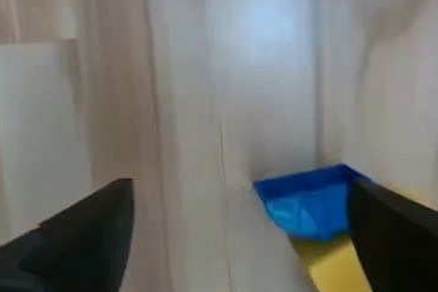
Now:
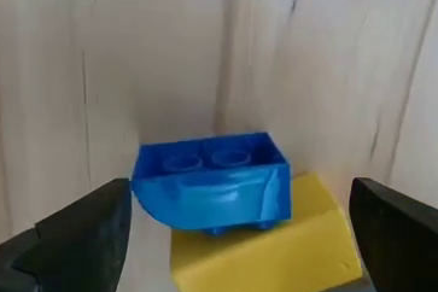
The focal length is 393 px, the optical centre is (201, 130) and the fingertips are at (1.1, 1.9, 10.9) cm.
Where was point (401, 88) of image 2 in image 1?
out of view
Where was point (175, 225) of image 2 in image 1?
[294, 231]
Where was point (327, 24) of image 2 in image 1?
[386, 84]
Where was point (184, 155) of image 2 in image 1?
[291, 183]
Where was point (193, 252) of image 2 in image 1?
[316, 252]
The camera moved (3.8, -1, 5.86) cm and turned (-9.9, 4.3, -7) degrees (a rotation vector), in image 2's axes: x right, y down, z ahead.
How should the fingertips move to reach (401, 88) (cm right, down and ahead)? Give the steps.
Same point in image 1: out of view, so can't triangulate
Depth ≈ 14.4 cm
Right of the camera = (x - centre x) * depth / focal length = (401 - 201) * 14.4 / 393 = 7.3 cm
Down from the camera = (y - centre y) * depth / focal length = (88 - 130) * 14.4 / 393 = -1.5 cm
Offset = (right, down, depth) - fingertips = (7.3, -1.5, 14.4) - (1.1, 1.9, 10.9) = (6.2, -3.4, 3.5) cm
Between the fingers? no
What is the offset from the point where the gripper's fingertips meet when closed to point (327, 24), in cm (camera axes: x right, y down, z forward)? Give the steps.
Same point in image 1: (386, 84)
Lens distortion: small
Corrected for the turn = (386, 84) rotated by (9.9, -4.3, 7) degrees = (364, 37)
Parallax in x = 364 - 327 = 37 px
Pixels from centre = 364 - 201 = 163 px
Depth = (focal length * move right - pixels from centre * move ahead) / parallax = (393 * 3.8 - 163 * 5.86) / 37 = (1493.4 - 955.18) / 37 = 538.22 / 37 = 14.5 cm
Right of the camera = (x - centre x) * depth / focal length = (327 - 201) * 14.5 / 393 = 4.6 cm
Down from the camera = (y - centre y) * depth / focal length = (24 - 130) * 14.5 / 393 = -3.9 cm
Offset = (right, down, depth) - fingertips = (4.6, -3.9, 14.5) - (1.1, 1.9, 10.9) = (3.5, -5.8, 3.6) cm
Between the fingers? no
